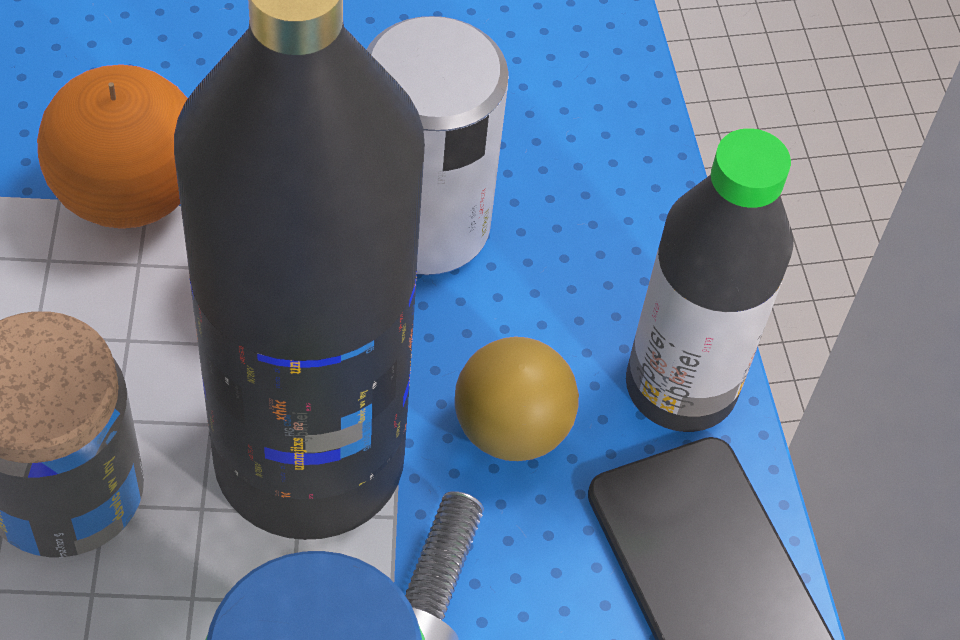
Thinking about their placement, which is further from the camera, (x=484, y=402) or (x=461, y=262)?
(x=461, y=262)

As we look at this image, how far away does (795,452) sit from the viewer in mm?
1704

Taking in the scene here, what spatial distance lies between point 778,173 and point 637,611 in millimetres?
212

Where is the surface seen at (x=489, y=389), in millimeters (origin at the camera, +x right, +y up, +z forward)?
(4, -31, 793)

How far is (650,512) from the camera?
2.669 ft

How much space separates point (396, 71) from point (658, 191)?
18.7cm

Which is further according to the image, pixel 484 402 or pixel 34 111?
pixel 34 111

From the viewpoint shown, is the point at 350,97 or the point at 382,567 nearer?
the point at 350,97

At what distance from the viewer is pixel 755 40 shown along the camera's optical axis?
2211 millimetres

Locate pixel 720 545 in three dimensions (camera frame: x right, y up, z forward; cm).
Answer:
(10.8, -10.2, 80.7)

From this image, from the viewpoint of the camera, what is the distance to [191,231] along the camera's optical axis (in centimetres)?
63.9

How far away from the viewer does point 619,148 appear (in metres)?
0.936

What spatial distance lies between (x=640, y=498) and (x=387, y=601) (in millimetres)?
203

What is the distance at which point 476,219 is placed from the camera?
85.6 centimetres

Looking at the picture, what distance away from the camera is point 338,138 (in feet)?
1.944

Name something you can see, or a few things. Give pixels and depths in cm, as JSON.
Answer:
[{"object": "jar", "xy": [63, 437], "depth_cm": 70.9}]

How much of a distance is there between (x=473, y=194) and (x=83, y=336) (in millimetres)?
200

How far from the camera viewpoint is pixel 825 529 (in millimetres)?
1642
